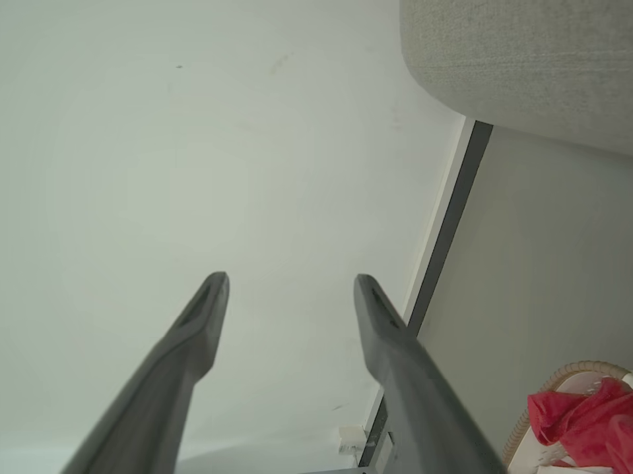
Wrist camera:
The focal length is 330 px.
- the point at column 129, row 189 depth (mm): 595
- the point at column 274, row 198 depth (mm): 659
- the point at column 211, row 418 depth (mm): 909
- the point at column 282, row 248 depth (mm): 711
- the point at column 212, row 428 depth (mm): 928
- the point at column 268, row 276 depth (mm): 735
